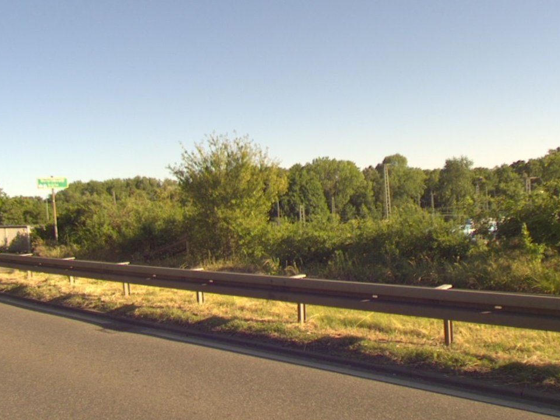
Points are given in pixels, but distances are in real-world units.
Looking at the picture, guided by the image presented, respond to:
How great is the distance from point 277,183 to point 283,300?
7.12m

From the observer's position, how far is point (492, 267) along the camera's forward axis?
955 centimetres

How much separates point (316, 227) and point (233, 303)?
4.35 metres

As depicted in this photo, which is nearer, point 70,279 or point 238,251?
point 70,279

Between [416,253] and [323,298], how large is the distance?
5.00 m

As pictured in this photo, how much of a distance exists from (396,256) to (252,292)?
4068 mm

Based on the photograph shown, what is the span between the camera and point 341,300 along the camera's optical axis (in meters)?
6.47

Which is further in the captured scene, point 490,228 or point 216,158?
point 216,158

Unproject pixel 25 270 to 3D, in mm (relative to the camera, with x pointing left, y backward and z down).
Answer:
(5303, -11952, 1228)

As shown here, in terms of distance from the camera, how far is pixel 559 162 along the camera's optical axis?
10433 millimetres

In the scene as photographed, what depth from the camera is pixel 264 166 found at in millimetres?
13498

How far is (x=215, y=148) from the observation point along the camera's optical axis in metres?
13.8

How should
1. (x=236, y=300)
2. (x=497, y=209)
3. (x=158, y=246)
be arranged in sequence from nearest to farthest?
(x=236, y=300) < (x=497, y=209) < (x=158, y=246)

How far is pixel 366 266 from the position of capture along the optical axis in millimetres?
11378

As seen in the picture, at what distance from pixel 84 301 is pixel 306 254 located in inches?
184

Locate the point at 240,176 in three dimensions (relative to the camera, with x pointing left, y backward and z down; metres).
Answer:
(0.91, -13.41, -0.74)

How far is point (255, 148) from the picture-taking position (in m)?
13.7

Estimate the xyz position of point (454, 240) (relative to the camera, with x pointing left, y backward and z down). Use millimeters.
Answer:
(-3112, -10504, 537)

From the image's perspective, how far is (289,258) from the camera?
12839mm

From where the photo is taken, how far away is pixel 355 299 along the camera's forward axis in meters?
6.45

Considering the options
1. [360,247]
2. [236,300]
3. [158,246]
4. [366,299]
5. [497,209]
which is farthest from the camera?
[158,246]

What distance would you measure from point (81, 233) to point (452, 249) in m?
11.1
